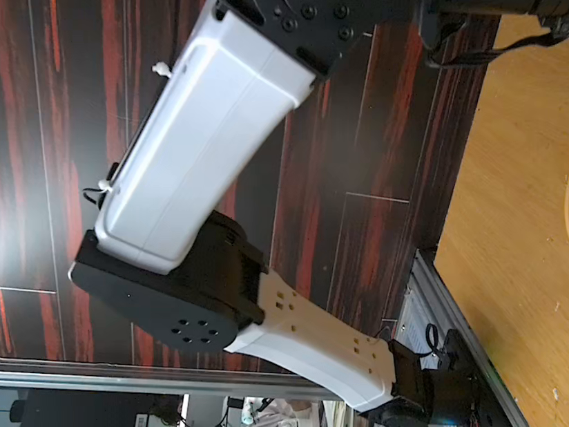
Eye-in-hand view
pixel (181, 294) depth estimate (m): 0.338
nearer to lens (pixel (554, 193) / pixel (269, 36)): pixel (269, 36)
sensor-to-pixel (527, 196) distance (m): 0.484
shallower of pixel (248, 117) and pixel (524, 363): pixel (248, 117)
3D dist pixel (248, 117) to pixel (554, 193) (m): 0.340
